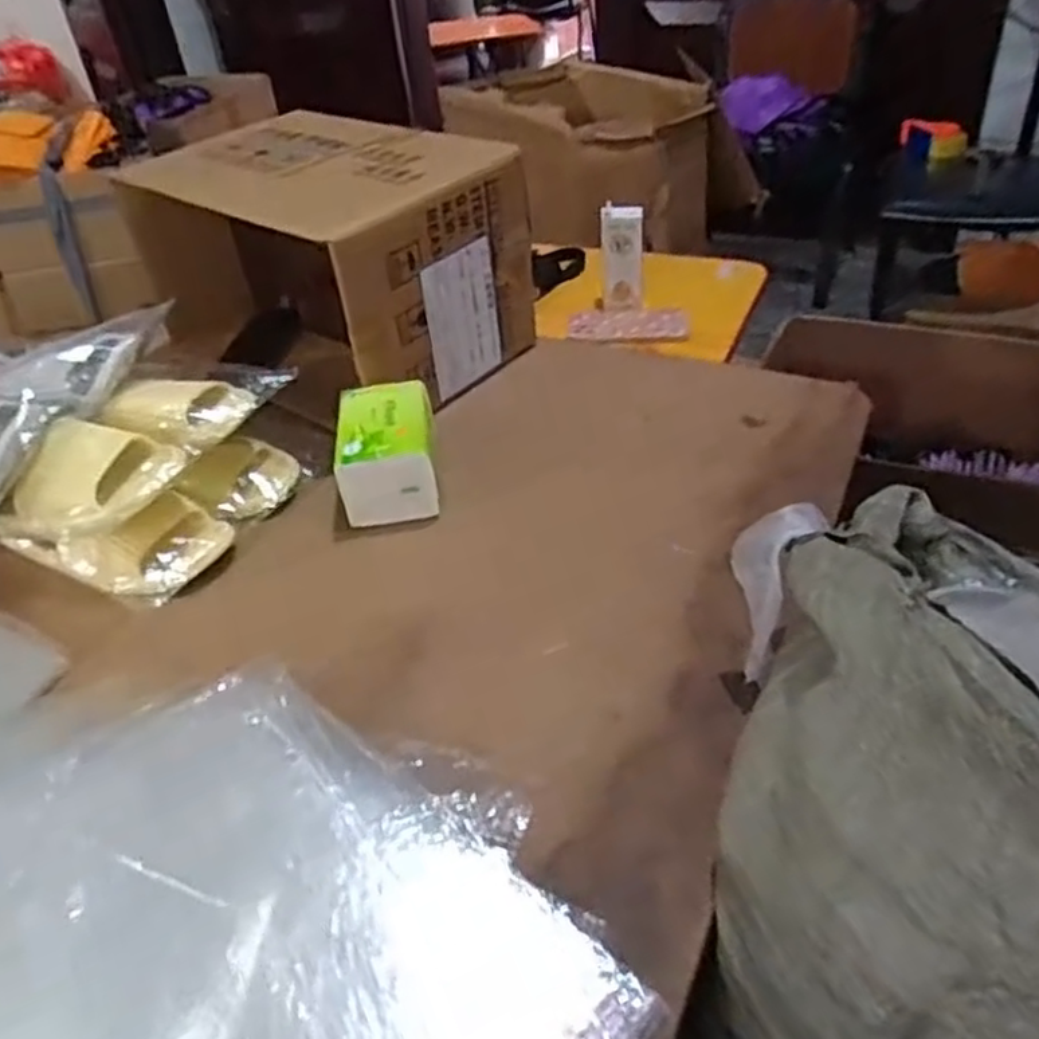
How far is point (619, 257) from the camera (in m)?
1.12
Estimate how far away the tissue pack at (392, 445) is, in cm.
85.0
